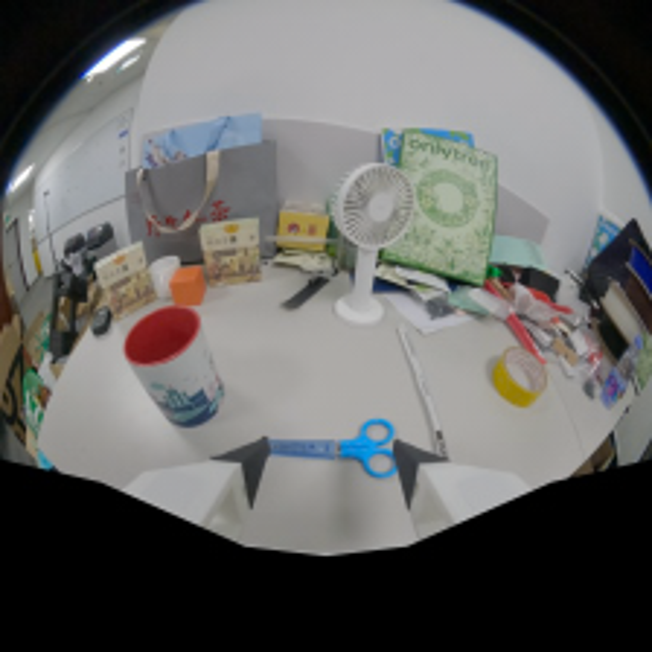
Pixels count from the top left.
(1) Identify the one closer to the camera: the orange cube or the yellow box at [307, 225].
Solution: orange cube
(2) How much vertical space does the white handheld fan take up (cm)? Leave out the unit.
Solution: 20.5
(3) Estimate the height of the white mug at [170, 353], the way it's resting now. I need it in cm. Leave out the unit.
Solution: 9.3
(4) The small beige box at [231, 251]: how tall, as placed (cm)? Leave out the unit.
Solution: 10.8
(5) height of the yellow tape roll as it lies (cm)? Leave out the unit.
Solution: 3.1
